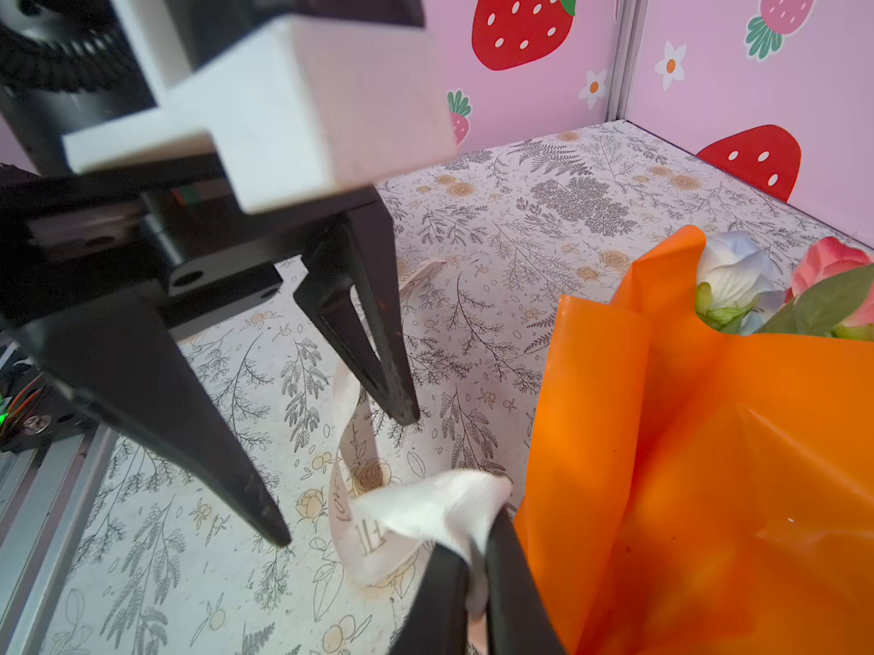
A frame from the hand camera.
**Operator check: the orange wrapping paper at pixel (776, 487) left or right of TCP?**
right

**how far in front of the tool tip is the orange wrapping paper, along the approach
(Unit: cm)**
5

